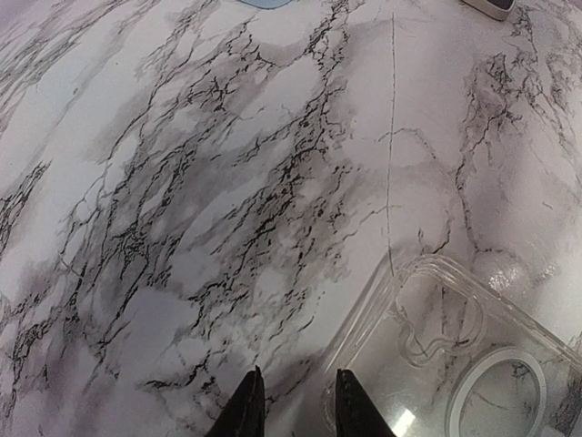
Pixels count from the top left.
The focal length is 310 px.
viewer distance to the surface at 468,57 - 16.0 centimeters
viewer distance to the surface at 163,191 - 12.8 centimeters
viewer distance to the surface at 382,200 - 12.6 centimeters
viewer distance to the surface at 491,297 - 11.1 centimeters
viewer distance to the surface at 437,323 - 10.9 centimeters
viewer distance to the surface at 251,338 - 10.8 centimeters
